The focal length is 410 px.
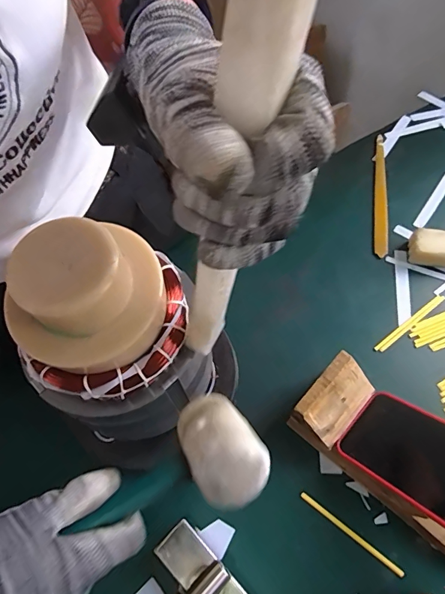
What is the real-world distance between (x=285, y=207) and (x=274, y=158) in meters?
0.024

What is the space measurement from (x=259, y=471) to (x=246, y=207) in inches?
6.83

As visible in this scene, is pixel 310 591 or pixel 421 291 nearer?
pixel 310 591

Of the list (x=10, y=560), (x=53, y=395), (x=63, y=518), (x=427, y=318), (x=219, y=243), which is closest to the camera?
(x=219, y=243)

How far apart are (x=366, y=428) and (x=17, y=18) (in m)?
0.423

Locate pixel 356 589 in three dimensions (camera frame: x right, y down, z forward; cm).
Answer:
(12.3, 26.9, 37.3)

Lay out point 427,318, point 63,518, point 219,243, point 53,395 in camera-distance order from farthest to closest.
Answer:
point 427,318 → point 53,395 → point 63,518 → point 219,243

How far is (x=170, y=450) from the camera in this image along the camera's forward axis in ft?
1.476

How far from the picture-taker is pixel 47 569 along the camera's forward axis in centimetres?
21.8

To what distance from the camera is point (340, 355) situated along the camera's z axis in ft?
1.328

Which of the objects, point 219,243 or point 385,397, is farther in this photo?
point 385,397

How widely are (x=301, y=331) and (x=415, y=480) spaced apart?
0.634 feet

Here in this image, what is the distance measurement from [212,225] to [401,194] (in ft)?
1.591

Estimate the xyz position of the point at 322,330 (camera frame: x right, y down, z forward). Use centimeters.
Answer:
(12.2, 4.1, 49.4)

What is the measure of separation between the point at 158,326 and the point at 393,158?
0.480 m

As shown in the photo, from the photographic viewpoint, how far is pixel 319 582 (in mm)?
379

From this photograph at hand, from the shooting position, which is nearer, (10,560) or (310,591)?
(10,560)

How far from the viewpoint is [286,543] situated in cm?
39.4

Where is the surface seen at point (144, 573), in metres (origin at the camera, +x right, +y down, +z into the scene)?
(-0.074, 0.265, 0.388)

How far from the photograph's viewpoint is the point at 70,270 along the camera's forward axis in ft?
0.847

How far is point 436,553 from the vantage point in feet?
1.254

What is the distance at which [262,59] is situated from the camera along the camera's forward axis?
12.2 cm

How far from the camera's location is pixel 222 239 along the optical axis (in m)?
0.179
